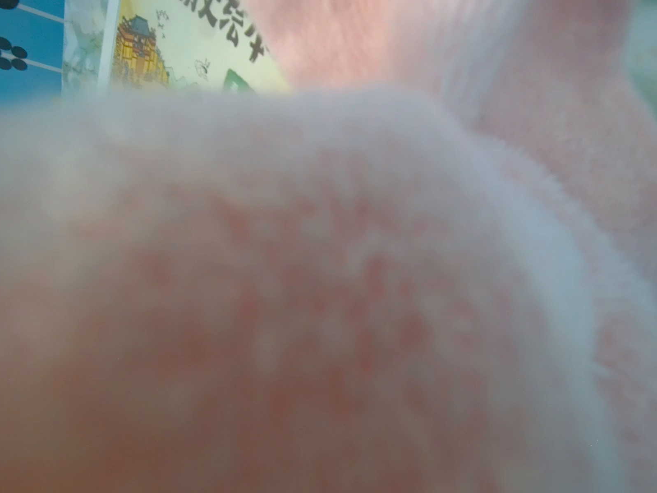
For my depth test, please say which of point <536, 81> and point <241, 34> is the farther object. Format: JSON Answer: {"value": "point <241, 34>"}
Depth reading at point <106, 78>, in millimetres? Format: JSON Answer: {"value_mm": 221}
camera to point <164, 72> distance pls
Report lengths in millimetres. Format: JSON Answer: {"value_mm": 170}
